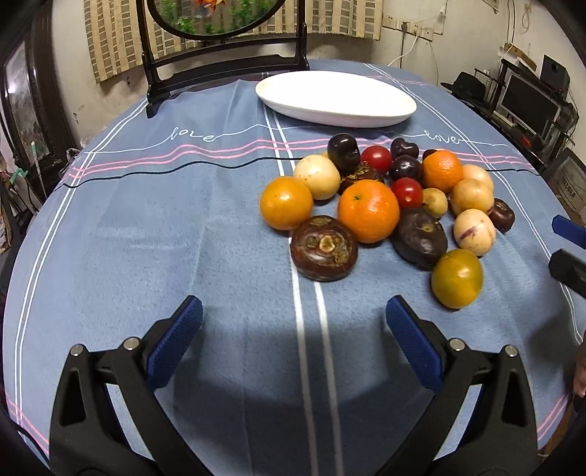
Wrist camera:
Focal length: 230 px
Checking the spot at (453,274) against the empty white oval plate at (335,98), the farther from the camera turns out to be the empty white oval plate at (335,98).
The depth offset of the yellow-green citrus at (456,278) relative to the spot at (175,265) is -3.8 cm.
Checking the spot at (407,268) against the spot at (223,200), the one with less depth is the spot at (407,268).
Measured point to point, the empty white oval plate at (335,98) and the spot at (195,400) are 41.6 cm apart.
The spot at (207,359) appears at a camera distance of 10.4 cm.
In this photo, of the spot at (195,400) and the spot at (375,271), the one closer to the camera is the spot at (195,400).
